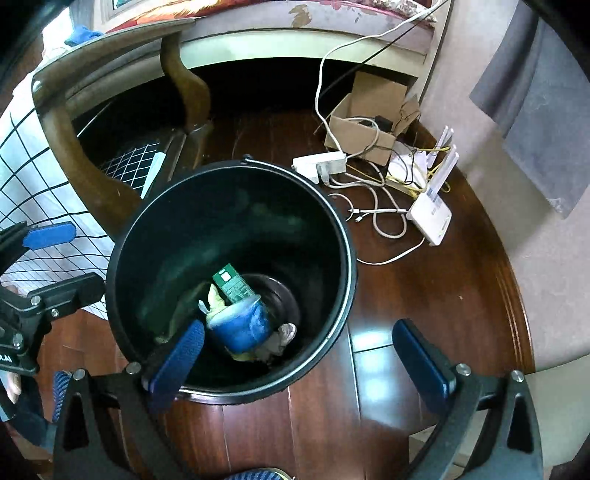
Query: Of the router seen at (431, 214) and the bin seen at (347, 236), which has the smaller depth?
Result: the bin
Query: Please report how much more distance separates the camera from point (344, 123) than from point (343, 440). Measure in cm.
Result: about 24.4 centimeters
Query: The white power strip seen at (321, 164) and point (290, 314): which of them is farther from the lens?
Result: the white power strip seen at (321, 164)
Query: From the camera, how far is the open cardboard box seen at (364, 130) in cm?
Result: about 53.8 centimeters
